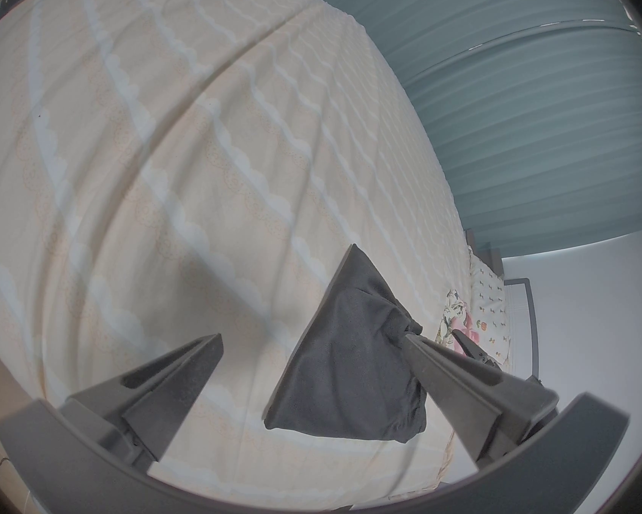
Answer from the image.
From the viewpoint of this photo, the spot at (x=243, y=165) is 0.157 m away.
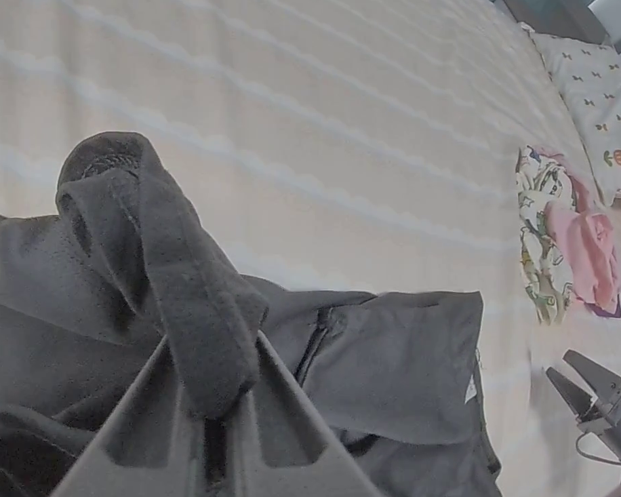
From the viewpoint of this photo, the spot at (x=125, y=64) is 0.218 m away.
